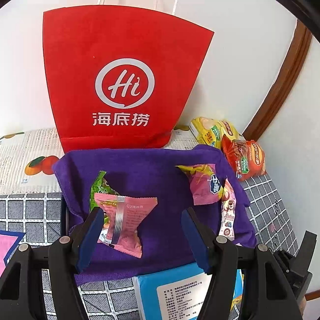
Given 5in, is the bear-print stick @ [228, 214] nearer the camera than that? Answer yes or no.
no

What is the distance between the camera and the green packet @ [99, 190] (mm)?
around 184mm

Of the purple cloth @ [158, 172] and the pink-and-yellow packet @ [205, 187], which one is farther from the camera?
the purple cloth

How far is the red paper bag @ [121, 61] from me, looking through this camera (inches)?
around 6.3in

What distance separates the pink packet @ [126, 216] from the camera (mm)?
around 170mm

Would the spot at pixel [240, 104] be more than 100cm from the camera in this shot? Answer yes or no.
no

